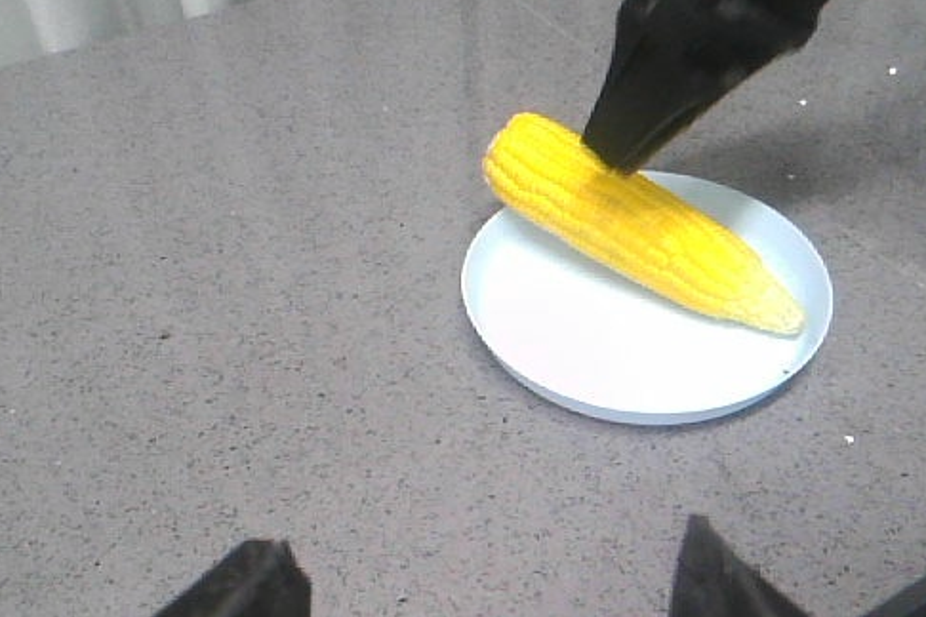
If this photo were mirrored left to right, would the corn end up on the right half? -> no
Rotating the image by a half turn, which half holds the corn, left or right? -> left
